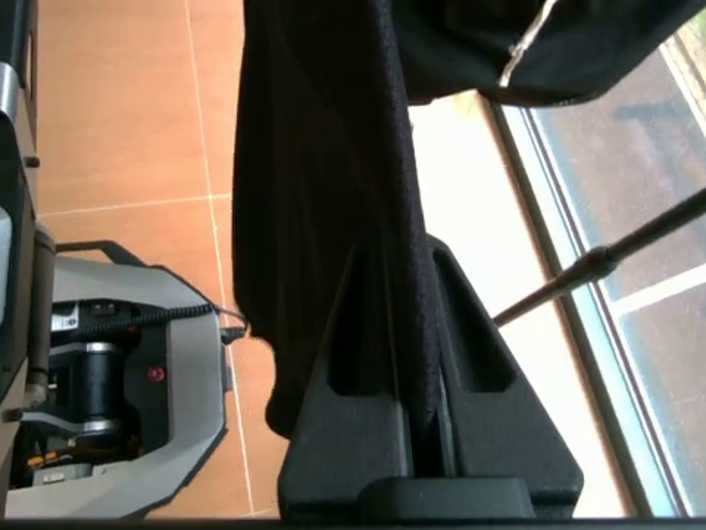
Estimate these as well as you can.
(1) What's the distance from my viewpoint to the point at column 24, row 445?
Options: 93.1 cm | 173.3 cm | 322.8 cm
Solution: 93.1 cm
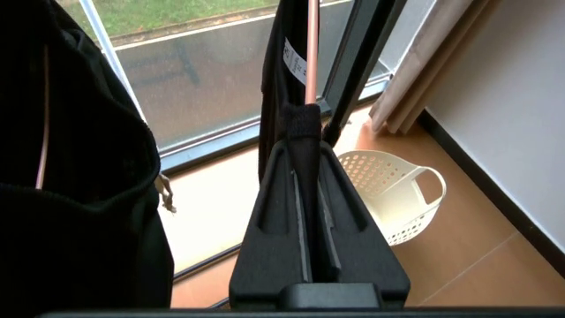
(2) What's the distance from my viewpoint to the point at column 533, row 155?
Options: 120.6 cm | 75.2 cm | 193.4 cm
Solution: 120.6 cm
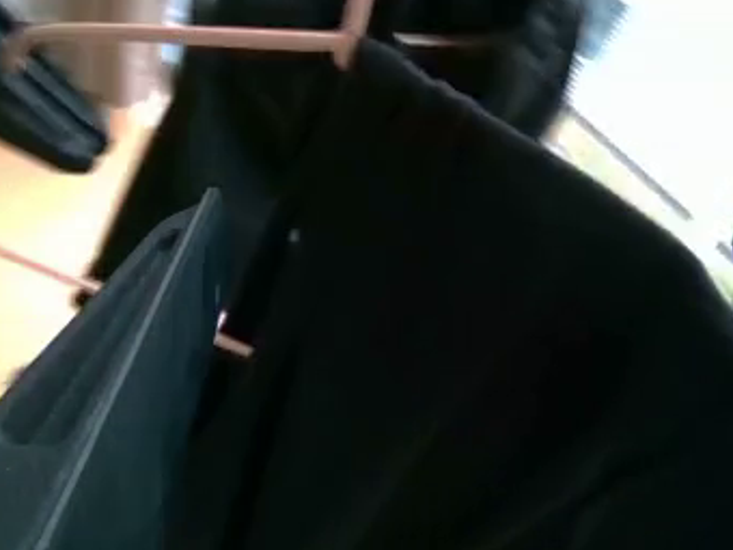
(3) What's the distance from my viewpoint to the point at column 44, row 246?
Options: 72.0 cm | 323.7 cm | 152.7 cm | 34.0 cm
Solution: 152.7 cm
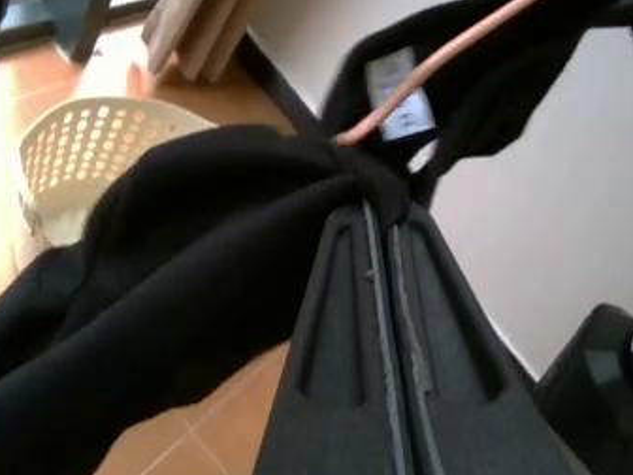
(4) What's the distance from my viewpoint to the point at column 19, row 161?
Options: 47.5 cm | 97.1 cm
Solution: 97.1 cm
